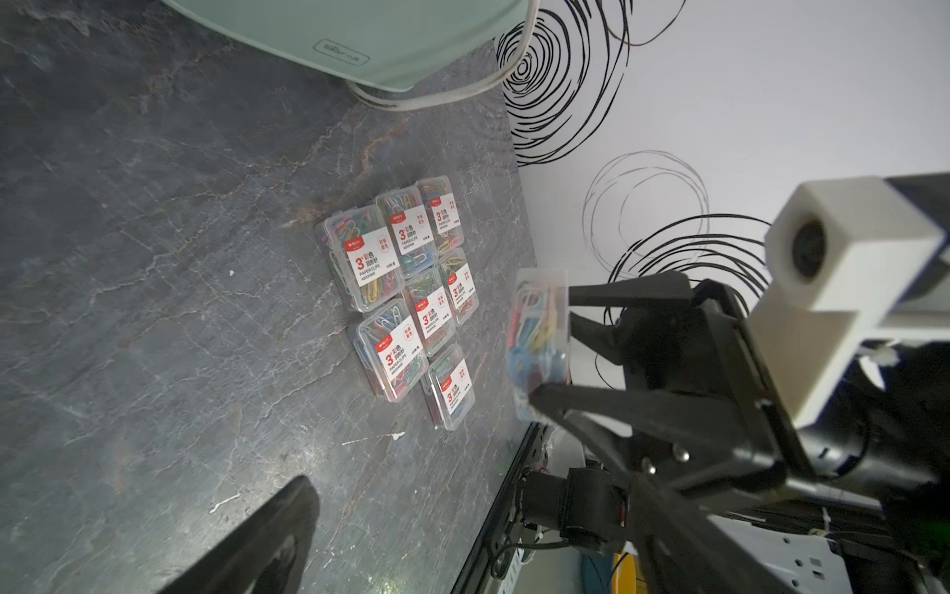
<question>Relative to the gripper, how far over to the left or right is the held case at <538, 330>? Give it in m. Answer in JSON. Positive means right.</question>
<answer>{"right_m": 0.030}</answer>
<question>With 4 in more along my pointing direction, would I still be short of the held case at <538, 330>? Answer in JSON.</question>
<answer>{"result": false}</answer>
